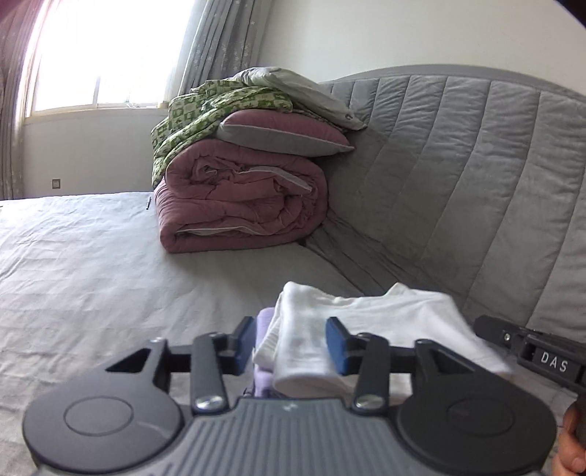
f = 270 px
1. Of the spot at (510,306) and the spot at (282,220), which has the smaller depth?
The spot at (510,306) is in front.
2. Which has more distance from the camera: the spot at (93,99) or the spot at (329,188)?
The spot at (93,99) is further.
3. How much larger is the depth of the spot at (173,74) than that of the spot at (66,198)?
Close to 30.2 inches.
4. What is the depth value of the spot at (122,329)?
Looks like 15.7 inches.
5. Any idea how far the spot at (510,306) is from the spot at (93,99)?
Roughly 107.2 inches.
